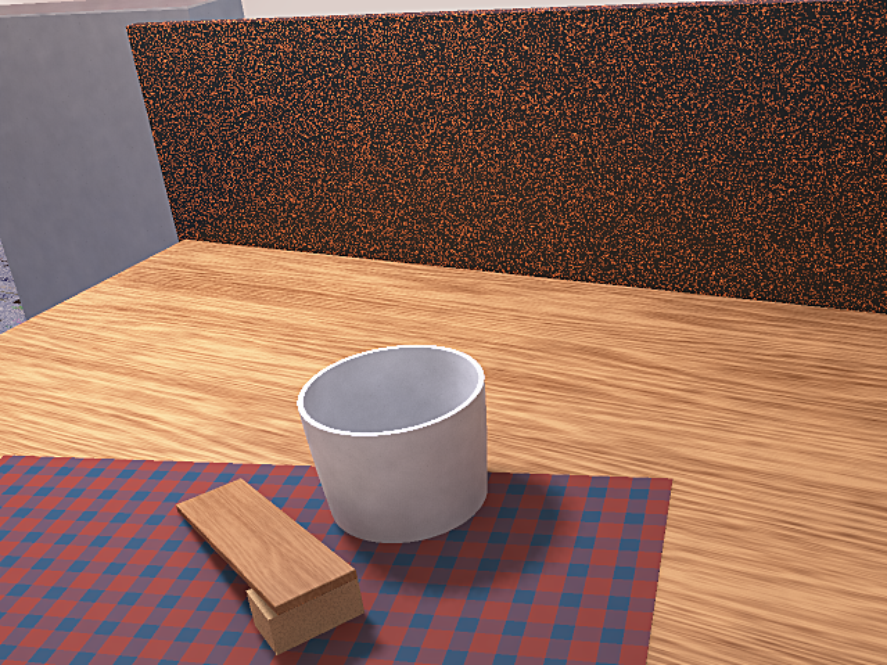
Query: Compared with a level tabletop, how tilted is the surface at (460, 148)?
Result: 90°
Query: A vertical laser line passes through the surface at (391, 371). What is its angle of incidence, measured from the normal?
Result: 86°
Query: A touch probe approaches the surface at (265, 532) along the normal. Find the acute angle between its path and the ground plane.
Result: 81°
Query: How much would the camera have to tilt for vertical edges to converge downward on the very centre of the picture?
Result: 65°
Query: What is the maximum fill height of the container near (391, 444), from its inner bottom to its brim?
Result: 9.0 centimeters
